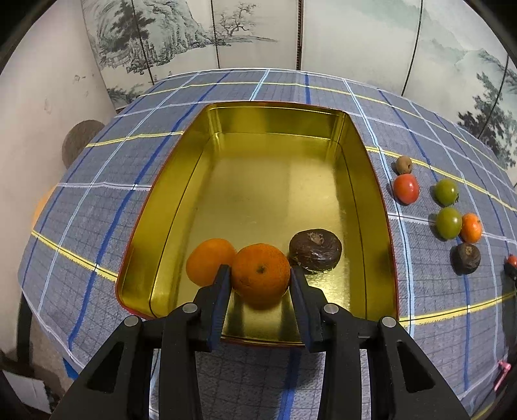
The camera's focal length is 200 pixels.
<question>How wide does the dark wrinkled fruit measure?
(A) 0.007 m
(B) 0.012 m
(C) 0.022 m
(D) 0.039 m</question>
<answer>(D) 0.039 m</answer>
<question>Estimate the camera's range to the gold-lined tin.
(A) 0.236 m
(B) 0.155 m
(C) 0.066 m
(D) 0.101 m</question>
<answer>(A) 0.236 m</answer>
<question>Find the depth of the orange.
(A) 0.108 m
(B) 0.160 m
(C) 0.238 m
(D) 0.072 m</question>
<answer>(A) 0.108 m</answer>
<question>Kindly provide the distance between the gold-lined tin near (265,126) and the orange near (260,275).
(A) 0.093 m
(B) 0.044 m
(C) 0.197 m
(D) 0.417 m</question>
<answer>(C) 0.197 m</answer>
